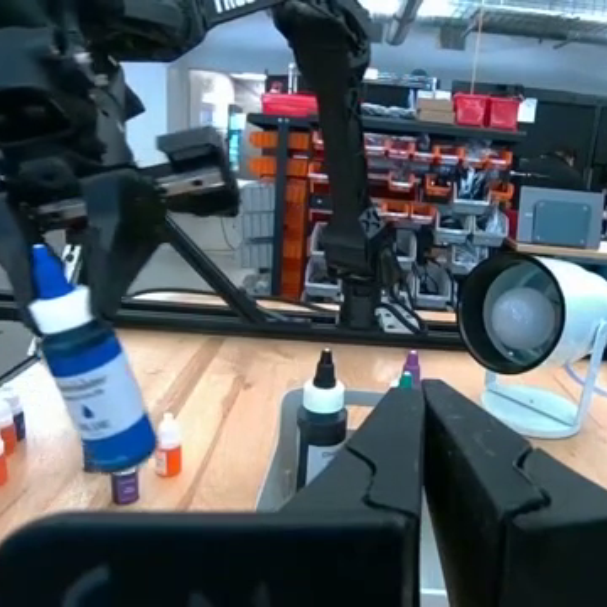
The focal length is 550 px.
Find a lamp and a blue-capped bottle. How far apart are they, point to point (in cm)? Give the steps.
Lamp: pixel (538, 306), depth: about 50.0 cm
Blue-capped bottle: pixel (85, 356), depth: about 26.9 cm
Gap across the image: about 29.7 cm
Depth gap = 50.0 - 26.9 = 23.1 cm
Total distance = sqrt(gap across the image^2 + depth gap^2) = sqrt(29.7^2 + 23.1^2) = 37.6 cm
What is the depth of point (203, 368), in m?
0.619
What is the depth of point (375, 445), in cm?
7.5
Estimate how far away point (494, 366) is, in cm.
49.8
